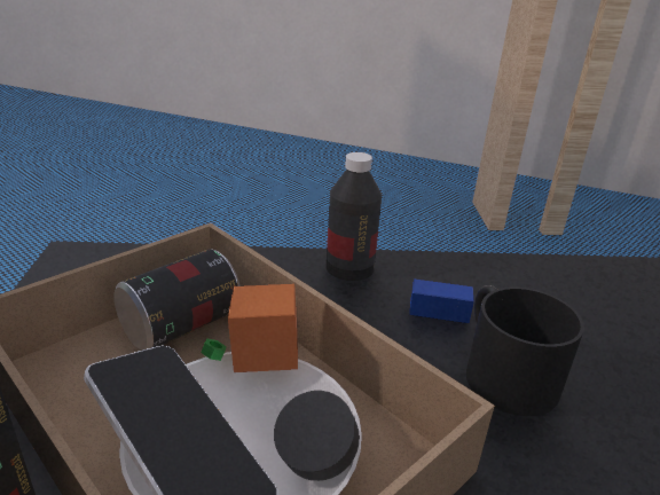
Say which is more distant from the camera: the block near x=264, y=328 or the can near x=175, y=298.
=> the can
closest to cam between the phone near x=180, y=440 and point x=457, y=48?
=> the phone near x=180, y=440
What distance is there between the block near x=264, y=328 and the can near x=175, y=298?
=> 4.7 inches
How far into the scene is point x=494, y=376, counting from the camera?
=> 20.4 inches
